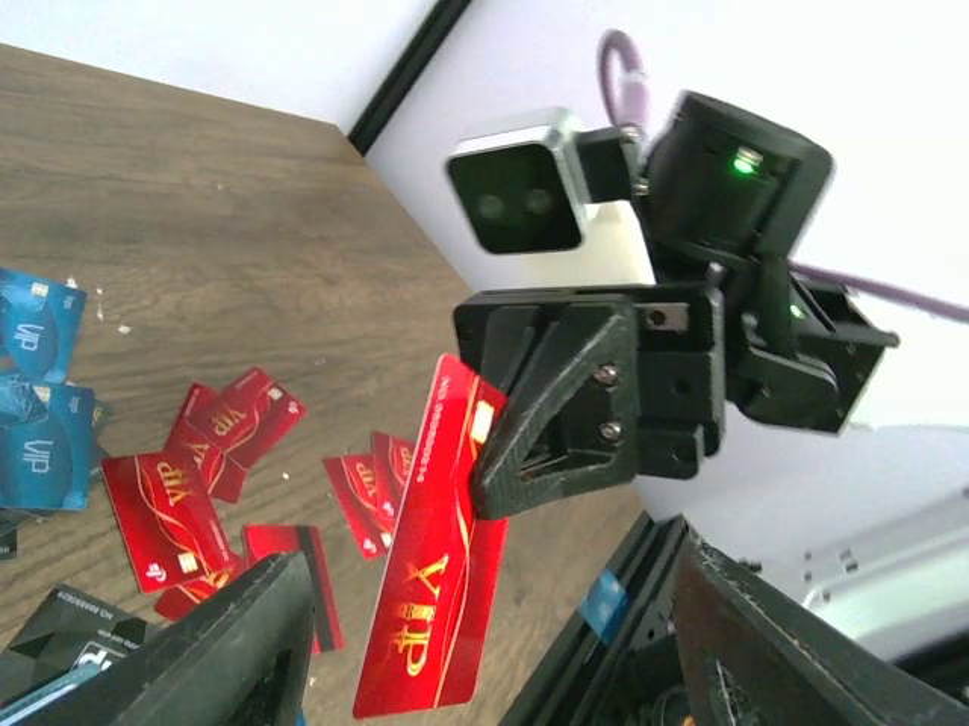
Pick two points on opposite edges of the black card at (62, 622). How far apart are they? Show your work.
Physical span ≈ 3.8 cm
Edges: (51, 592), (78, 666)
Span in the image = √((78 − 51)² + (666 − 592)²) = 79 px
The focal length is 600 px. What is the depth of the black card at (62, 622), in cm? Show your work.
Distance from the camera = focal length × physical span / span in the image = 600 × 3.8 / 79 = 28.9 cm
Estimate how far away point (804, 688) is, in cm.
6.2
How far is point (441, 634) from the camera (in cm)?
14.7
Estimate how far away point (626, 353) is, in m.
0.198
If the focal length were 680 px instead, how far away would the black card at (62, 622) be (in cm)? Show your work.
Distance from the camera = focal length × physical span / span in the image = 680 × 3.8 / 79 = 32.7 cm
